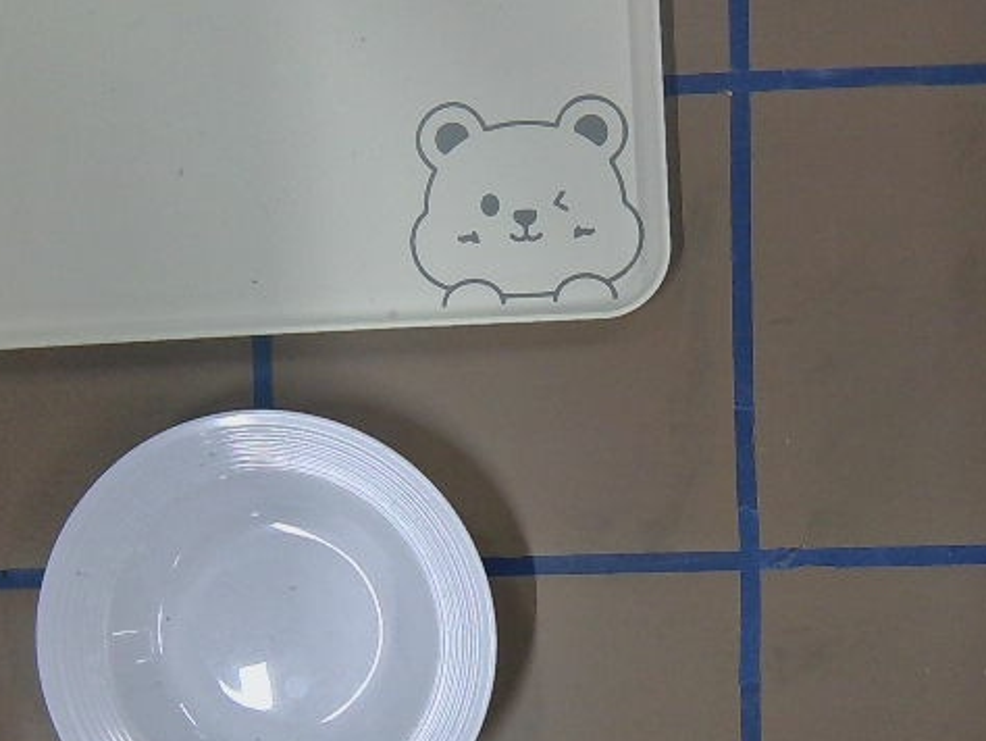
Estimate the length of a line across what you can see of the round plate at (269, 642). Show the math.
True size ≈ 22.3 cm
Edges: (51, 710), (480, 561)
Apparent size = √((480 - 51)² + (710 - 561)²) = 454 px
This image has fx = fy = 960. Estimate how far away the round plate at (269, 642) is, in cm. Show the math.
Distance = focal length × true size / apparent size = 960 × 22.3 / 454 = 47.2 cm
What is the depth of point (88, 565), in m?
0.47
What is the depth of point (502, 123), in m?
0.47
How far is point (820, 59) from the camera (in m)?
0.47
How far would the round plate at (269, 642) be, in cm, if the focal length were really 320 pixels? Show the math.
Distance = focal length × true size / apparent size = 320 × 22.3 / 454 = 15.7 cm
